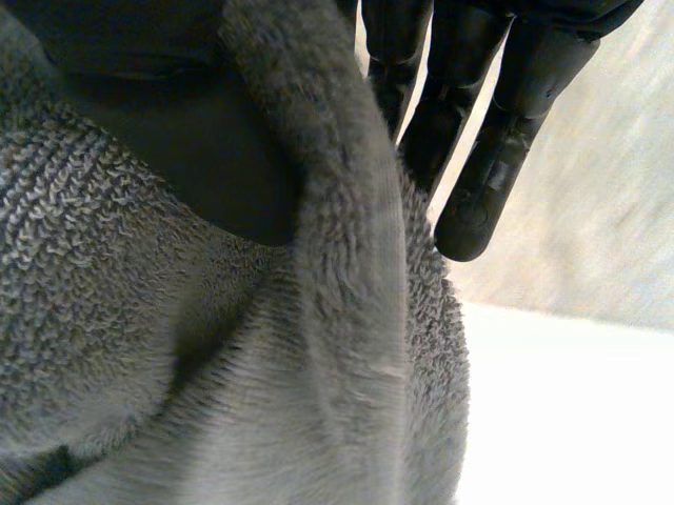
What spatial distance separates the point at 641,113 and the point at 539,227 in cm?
17.6

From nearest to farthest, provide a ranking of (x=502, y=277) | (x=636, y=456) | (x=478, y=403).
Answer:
(x=636, y=456) → (x=478, y=403) → (x=502, y=277)

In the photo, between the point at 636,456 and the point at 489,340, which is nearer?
the point at 636,456

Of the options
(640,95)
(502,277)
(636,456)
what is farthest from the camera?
(502,277)

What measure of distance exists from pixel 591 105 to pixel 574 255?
19.1 centimetres

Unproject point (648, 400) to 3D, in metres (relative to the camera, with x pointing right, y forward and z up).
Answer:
(0.277, 0.361, -0.133)

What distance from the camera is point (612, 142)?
1.659 feet

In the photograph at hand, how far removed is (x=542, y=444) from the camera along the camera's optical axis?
31.0cm

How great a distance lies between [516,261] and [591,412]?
0.285 meters

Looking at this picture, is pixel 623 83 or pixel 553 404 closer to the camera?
pixel 553 404

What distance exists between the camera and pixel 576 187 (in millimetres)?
537

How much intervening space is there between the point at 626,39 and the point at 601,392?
40.3cm

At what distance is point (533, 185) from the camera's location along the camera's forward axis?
0.567 meters

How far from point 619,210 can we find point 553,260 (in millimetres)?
100

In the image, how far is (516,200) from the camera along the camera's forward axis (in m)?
0.584

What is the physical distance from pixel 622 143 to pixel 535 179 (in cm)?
10.5

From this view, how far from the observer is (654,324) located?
1.687 ft

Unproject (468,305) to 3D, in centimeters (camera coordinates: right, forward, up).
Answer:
(20.9, 64.1, -8.8)

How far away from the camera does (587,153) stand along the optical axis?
52.3cm

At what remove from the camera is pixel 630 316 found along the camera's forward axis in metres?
0.527

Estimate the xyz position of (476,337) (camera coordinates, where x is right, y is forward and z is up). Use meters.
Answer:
(0.179, 0.516, -0.110)

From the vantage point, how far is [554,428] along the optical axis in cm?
32.7

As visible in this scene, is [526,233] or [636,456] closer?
[636,456]
